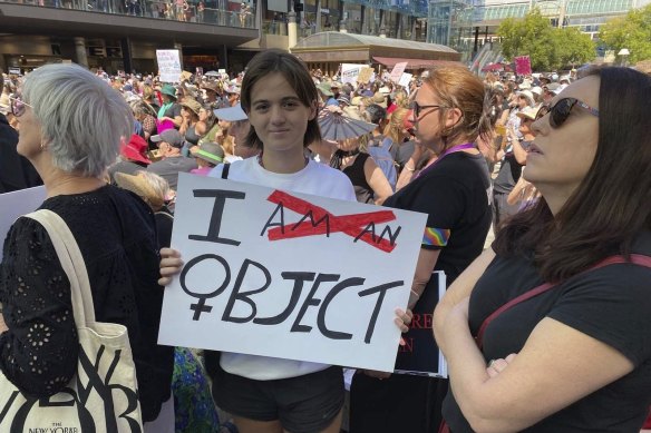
Does the eyeglasses located at (563, 110) or the white t-shirt located at (293, 184) sit farther from the camera? Reply in plain English. Ranking the eyeglasses located at (563, 110) and the white t-shirt located at (293, 184) by depth, the farther comes out as the white t-shirt.
How far is the lanyard from me, looking through this camera (millimeters)? Reply in plain English. The lanyard is at a depth of 1568 millimetres.
How far is the cardboard sign located at (288, 274) beyond the point at (28, 240) as seen from the camera (millimeters)? Reply in plain English. The cardboard sign located at (288, 274) is farther from the camera than the point at (28, 240) by 241 millimetres.
Say whether the point at (89, 166) is located less than 640 millimetres from the camera that shot this. Reply YES or NO. NO
Camera distance of the point at (621, 230) (millimeters)? Reply in plain English. The range from the camera to the point at (621, 230) is 956 millimetres.
How far off is the point at (606, 301) from whoever took this picture (millimeters)? Reply in plain English. The camera depth at the point at (606, 301) is 903 millimetres.
